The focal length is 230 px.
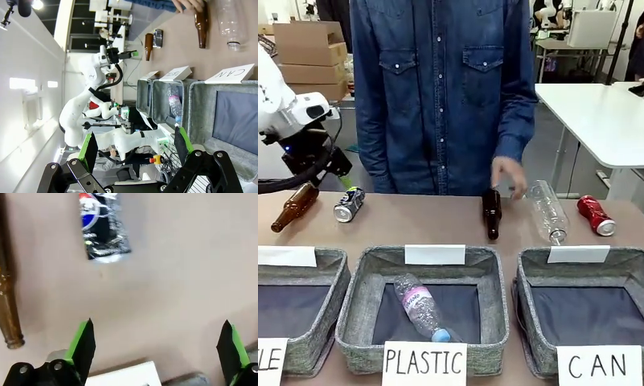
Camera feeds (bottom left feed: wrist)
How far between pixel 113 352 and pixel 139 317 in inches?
2.38

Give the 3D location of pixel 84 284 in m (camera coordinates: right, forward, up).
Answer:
(-0.056, 0.285, 0.006)

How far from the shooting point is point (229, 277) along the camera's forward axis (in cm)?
31.1

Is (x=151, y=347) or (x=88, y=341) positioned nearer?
(x=88, y=341)

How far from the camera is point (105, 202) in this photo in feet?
0.77

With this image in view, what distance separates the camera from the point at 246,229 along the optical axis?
0.31 m

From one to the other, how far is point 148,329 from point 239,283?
0.15 metres

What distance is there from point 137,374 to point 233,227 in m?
0.25

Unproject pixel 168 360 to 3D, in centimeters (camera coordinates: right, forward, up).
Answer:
(5.6, 31.5, -10.3)

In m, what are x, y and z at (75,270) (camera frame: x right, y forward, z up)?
(-0.068, 0.281, 0.024)

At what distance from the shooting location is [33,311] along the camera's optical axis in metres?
0.28

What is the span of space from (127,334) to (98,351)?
0.153 feet

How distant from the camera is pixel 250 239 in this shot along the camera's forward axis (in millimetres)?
309

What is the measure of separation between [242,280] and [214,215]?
0.11 m

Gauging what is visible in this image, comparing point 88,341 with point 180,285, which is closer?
point 88,341

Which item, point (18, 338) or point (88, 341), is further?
point (18, 338)

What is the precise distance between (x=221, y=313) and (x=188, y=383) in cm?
11.5

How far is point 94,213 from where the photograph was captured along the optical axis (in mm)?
235

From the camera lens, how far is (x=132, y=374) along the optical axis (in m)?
0.29

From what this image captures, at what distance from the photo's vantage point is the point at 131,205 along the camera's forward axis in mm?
279

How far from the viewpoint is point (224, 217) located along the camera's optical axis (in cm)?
29.8
